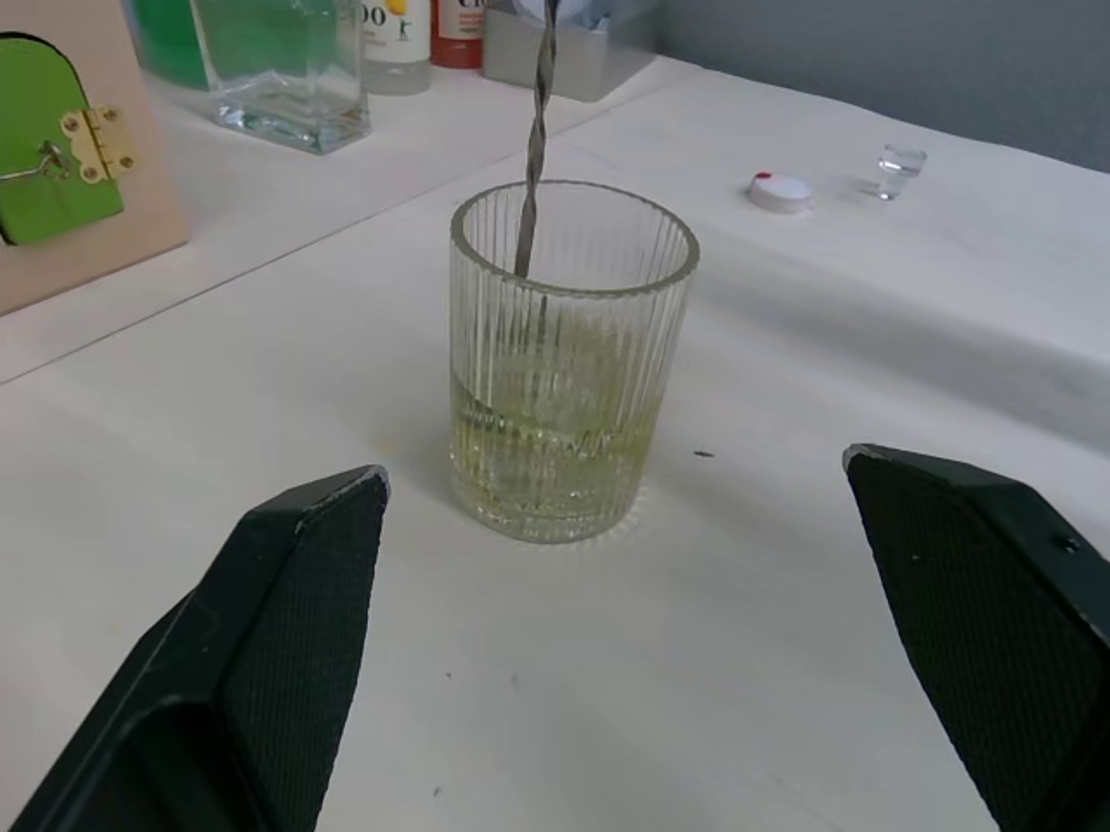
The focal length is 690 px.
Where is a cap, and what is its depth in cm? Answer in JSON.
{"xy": [781, 189], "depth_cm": 42.8}
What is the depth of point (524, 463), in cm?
19.7
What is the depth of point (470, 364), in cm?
18.9
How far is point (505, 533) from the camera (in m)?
0.22
